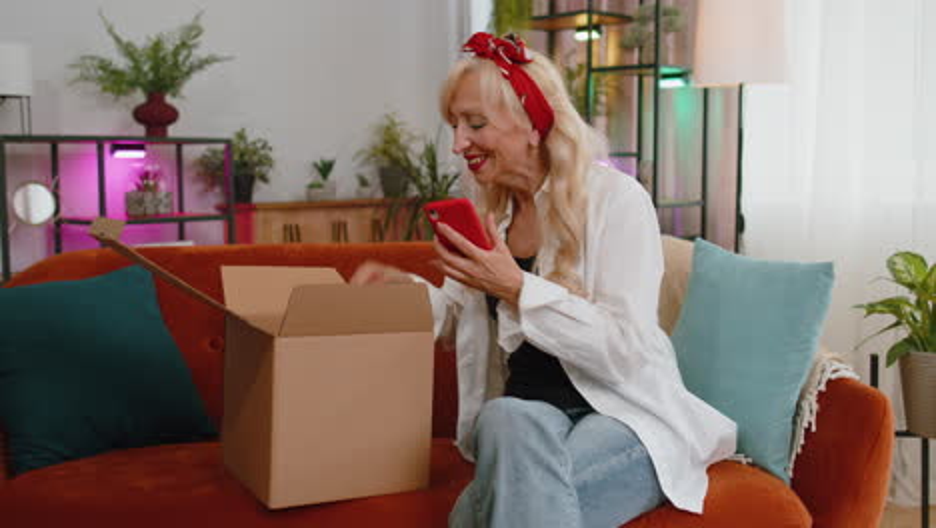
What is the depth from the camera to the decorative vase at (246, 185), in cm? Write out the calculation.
Opposite edges: (245, 171), (245, 203)
Real size across the view ≈ 14.8 cm
Size in pixels = 203 - 171 = 32 px
Focal length ≈ 990 px
Depth = focal length × real size / size in pixels = 990 × 14.8 / 32 = 457.9 cm
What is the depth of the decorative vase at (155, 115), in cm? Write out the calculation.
Opposite edges: (137, 104), (167, 136)
Real size across the view ≈ 18.4 cm
Size in pixels = √((167 - 137)² + (136 - 104)²) = 44 px
Depth = focal length × real size / size in pixels = 990 × 18.4 / 44 = 414.0 cm
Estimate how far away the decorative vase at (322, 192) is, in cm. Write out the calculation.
Opposite edges: (305, 192), (336, 190)
Real size across the view ≈ 15.5 cm
Size in pixels = √((336 - 305)² + (192 - 190)²) = 31 px
Depth = focal length × real size / size in pixels = 990 × 15.5 / 31 = 495.0 cm
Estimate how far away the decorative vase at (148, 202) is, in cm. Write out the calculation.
Opposite edges: (125, 203), (173, 203)
Real size across the view ≈ 20.3 cm
Size in pixels = 173 - 125 = 48 px
Depth = focal length × real size / size in pixels = 990 × 20.3 / 48 = 418.7 cm
